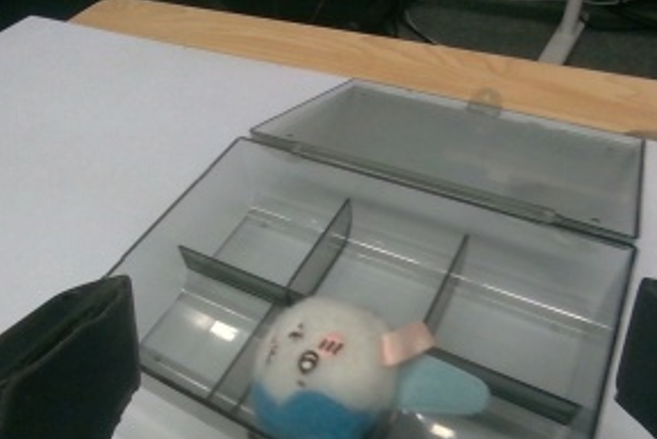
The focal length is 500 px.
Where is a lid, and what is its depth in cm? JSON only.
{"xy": [546, 171], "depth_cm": 27.2}
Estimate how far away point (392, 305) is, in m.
0.228
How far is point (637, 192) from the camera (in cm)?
22.5
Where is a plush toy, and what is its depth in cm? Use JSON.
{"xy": [328, 376], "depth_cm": 16.2}
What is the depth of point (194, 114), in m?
0.344
